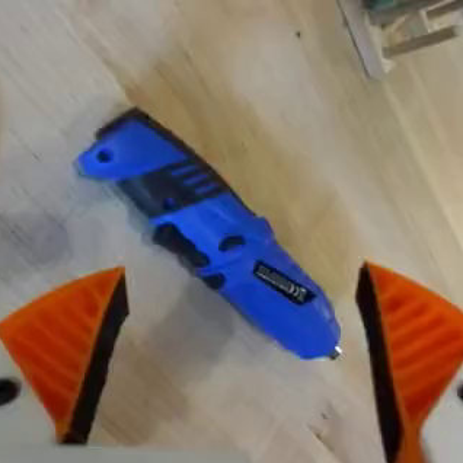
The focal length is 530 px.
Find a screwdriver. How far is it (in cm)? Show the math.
Pixel: (211, 239)
Opposite edges: (192, 270), (251, 209)
Apparent size = √((251 - 192)² + (270 - 209)²) = 85 px
True size ≈ 4.7 cm
Depth = focal length × true size / apparent size = 530 × 4.7 / 85 = 29.3 cm
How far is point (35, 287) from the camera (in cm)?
27.0
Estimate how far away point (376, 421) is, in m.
0.434
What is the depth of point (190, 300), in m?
0.324
